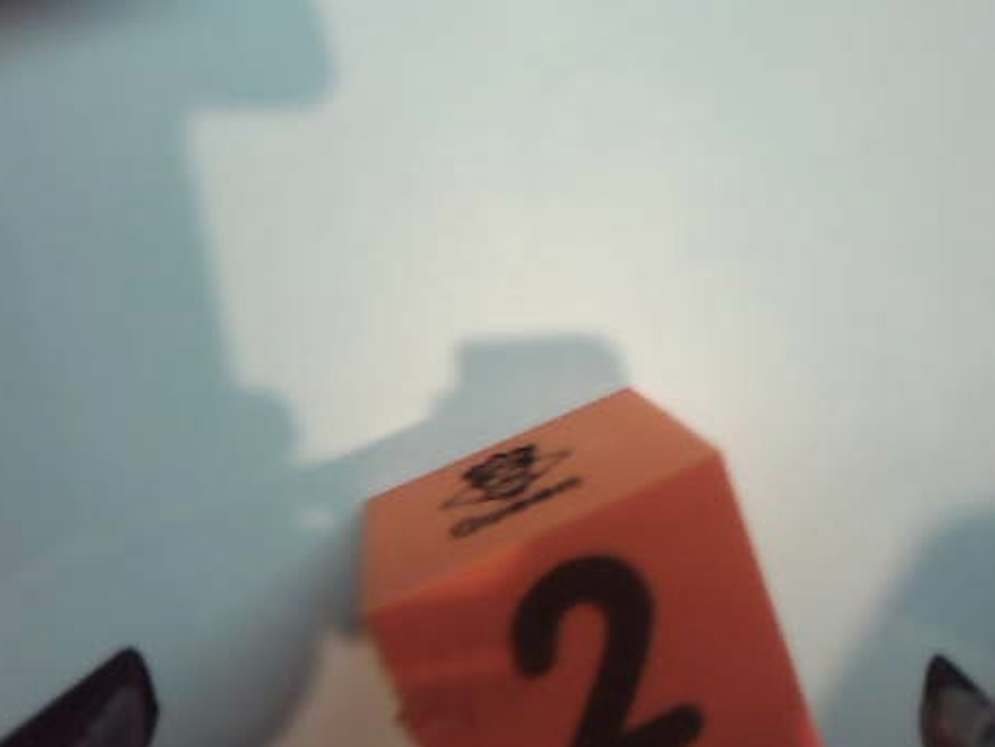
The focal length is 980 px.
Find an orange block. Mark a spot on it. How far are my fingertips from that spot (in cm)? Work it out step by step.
Where the fingertips would meet: at (532, 690), depth ≈ 9.5 cm
Orange block: at (569, 613), depth ≈ 13.1 cm
Ahead = object depth - fingertip depth = 13.1 - 9.5 = 3.6 cm
Right of the fingertips ≈ 0.1 cm
Down from the fingertips ≈ 0.4 cm
Total distance = sqrt(ahead^2 + right^2 + down^2) = sqrt(3.6^2 + 0.1^2 + 0.4^2) = 3.6 cm
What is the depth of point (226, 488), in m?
0.167
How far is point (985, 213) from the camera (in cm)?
20.0
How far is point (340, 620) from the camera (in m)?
0.174
